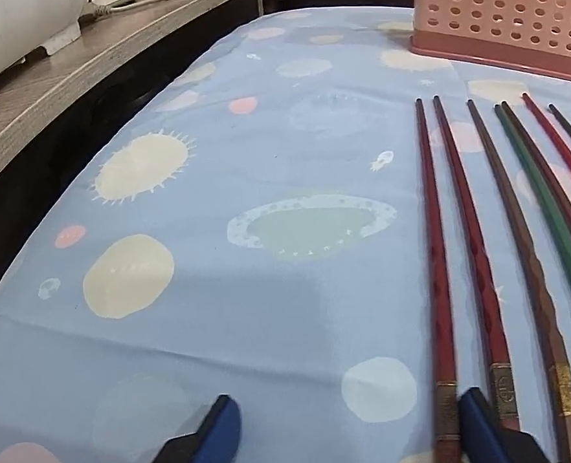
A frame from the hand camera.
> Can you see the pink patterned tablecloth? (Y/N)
N
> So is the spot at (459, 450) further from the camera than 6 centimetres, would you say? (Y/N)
Y
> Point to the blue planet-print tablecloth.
(215, 145)
